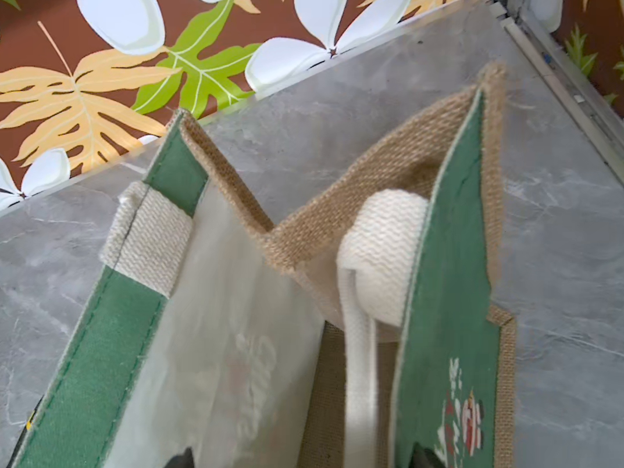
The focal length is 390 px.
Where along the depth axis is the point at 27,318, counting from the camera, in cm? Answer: 45.6 cm
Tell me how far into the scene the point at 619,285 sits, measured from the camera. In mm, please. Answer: 312 mm
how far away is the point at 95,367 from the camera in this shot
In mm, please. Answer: 145 mm
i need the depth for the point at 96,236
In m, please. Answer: 0.484 m
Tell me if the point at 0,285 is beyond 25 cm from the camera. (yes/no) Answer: Yes
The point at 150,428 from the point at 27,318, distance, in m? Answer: 0.411 m
